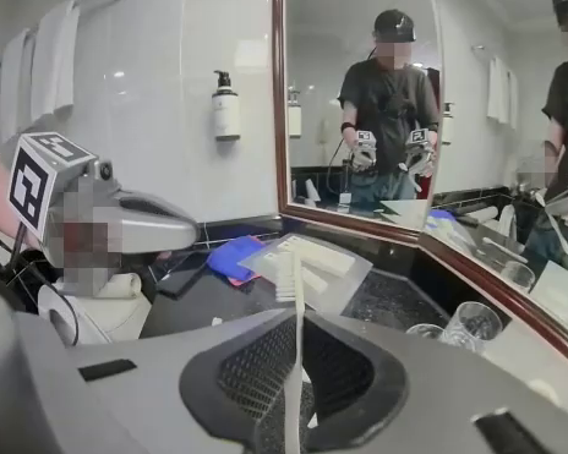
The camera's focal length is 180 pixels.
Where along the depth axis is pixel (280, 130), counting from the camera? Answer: That's 44.7 centimeters.
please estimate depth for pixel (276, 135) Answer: 45.9 centimeters or so.
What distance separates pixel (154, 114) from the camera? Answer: Approximately 38.6 centimeters.
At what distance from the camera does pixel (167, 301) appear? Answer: About 38.6 centimeters from the camera.
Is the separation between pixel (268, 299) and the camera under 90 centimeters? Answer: Yep.
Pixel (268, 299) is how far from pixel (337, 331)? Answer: They're about 33.0 centimeters apart.
